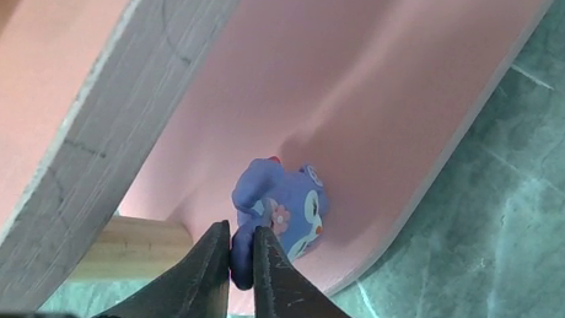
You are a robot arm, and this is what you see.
To line up with the lilac toy at [279, 199], the gripper must shift right.
